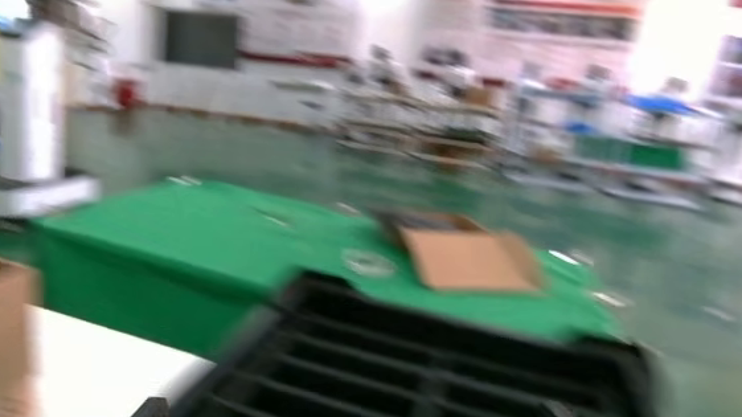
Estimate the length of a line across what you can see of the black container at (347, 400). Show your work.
Physical size ≈ 36.3 cm
Opposite edges: (191, 389), (650, 389)
Size in pixels = 650 - 191 = 459 px
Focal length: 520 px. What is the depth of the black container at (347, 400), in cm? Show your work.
Depth = focal length * physical size / size in pixels = 520 * 36.3 / 459 = 41.1 cm
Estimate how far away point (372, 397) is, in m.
0.42
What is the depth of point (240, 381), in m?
0.40
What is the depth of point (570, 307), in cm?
99.0
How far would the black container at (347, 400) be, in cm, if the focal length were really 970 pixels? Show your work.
Depth = focal length * physical size / size in pixels = 970 * 36.3 / 459 = 76.7 cm
